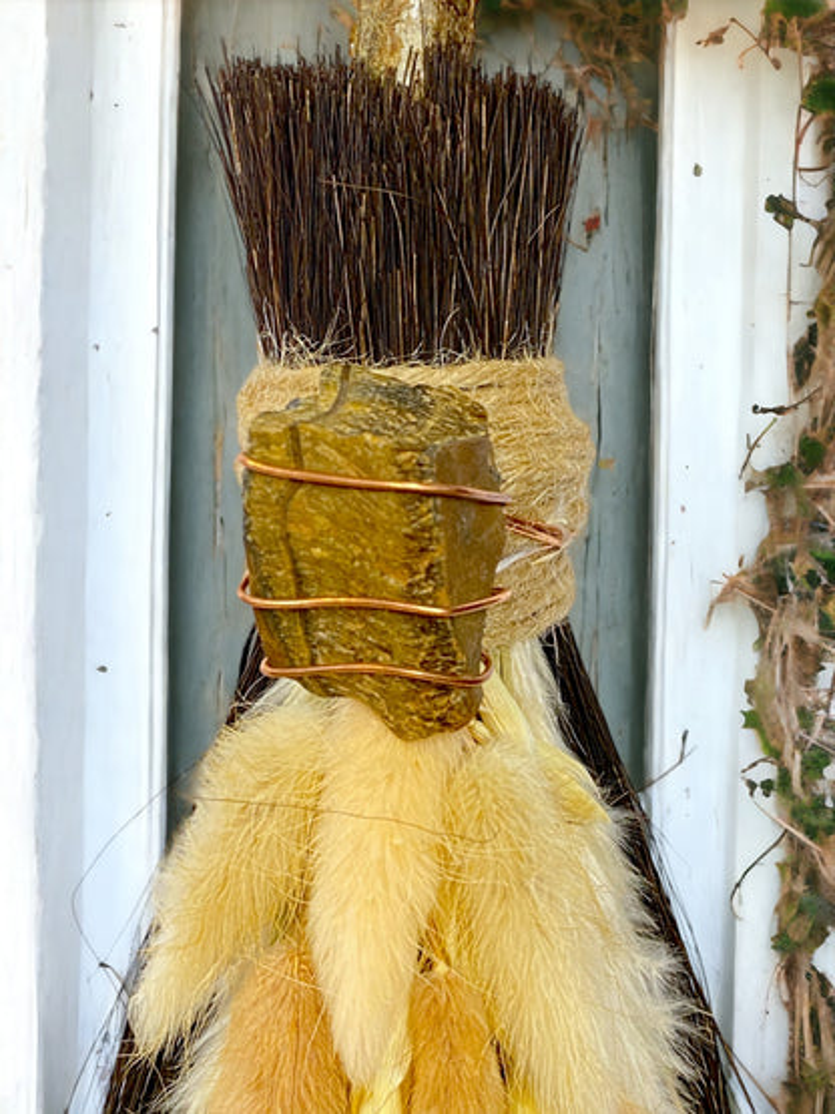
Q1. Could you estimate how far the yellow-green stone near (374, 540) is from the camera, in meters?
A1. Maybe 0.202 meters.

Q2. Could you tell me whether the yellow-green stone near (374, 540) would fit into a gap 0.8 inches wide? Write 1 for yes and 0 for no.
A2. 0

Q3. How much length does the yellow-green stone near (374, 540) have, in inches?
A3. Roughly 2.2 inches at its longest.

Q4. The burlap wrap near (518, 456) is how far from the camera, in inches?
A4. Around 9.2 inches.

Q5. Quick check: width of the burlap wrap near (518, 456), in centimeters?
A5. Approximately 6.2 centimeters.

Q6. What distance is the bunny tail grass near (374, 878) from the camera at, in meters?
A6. It's 0.213 meters away.

